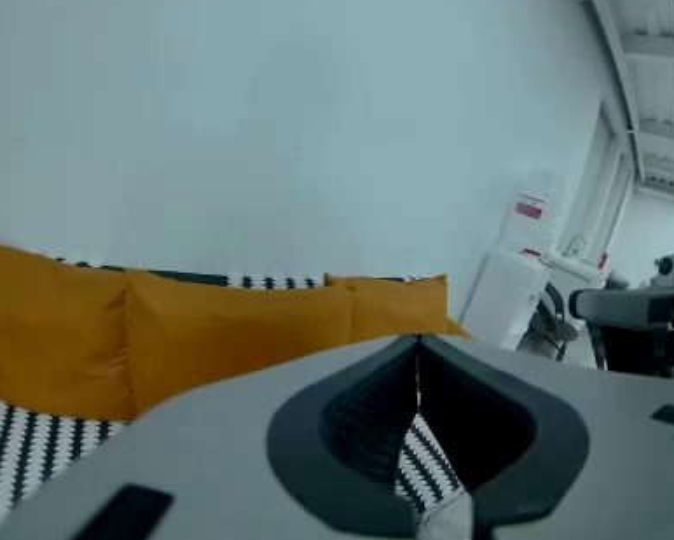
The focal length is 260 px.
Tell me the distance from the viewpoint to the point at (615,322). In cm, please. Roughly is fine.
13 cm
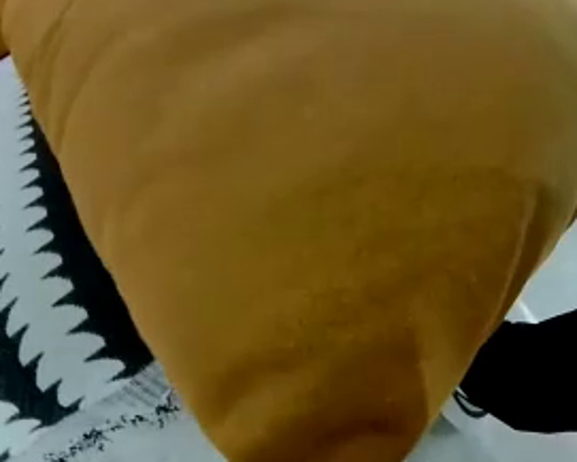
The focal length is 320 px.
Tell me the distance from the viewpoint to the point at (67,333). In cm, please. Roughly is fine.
14 cm
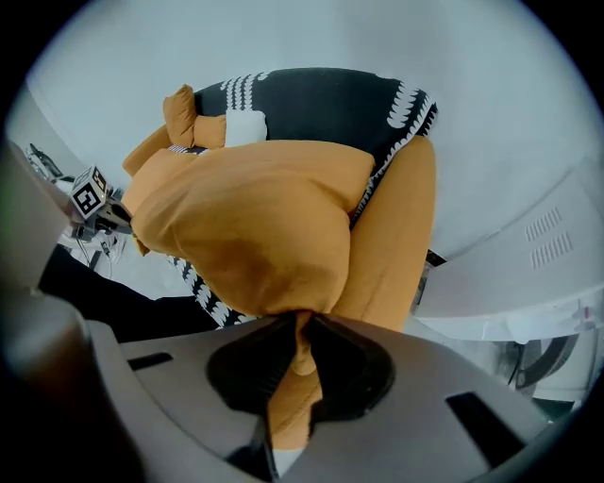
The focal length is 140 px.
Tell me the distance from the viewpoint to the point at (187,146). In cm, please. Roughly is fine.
61 cm
